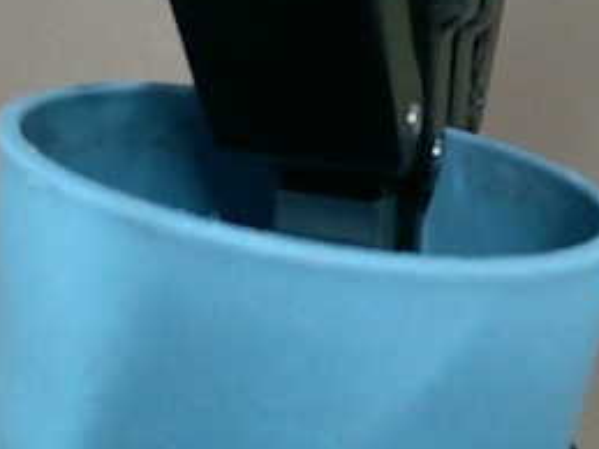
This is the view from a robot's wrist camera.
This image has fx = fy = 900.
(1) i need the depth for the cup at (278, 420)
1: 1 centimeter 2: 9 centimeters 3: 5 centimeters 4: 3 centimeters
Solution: 2
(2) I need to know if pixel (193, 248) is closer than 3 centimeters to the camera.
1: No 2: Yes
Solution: 1
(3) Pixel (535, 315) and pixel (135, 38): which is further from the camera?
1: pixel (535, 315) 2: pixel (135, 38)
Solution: 2
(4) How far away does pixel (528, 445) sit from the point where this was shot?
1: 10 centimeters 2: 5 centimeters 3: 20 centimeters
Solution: 1
